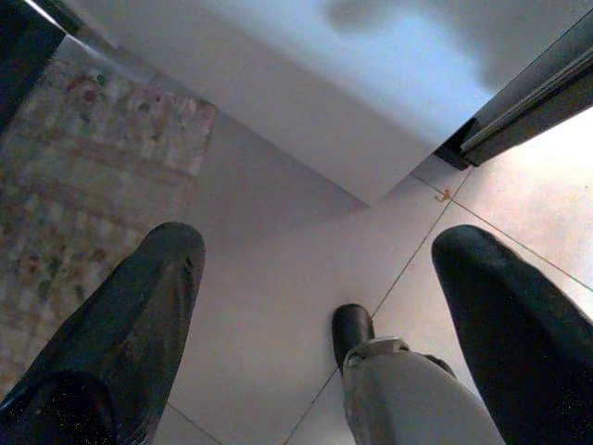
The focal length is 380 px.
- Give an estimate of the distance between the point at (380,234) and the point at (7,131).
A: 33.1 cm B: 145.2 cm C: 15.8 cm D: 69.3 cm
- D
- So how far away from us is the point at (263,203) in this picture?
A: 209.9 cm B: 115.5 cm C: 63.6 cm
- C
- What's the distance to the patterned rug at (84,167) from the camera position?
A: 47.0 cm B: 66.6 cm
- B
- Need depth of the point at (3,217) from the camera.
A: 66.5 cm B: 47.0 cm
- A
